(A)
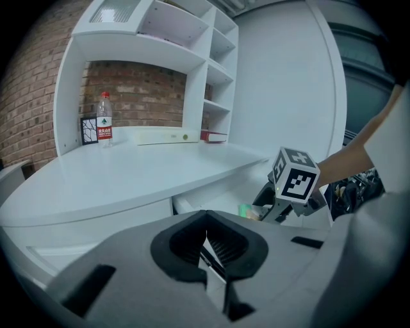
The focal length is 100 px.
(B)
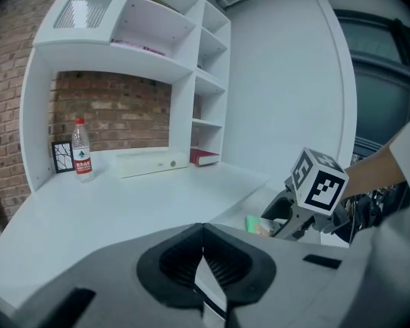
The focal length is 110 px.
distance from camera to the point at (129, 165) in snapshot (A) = 18.6 centimetres
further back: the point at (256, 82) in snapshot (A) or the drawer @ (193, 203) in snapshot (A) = the point at (256, 82) in snapshot (A)
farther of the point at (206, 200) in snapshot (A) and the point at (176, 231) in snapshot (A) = the point at (206, 200) in snapshot (A)
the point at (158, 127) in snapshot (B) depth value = 75.1 centimetres
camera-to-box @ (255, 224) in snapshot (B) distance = 22.2 centimetres
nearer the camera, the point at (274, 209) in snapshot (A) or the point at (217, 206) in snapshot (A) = the point at (274, 209) in snapshot (A)
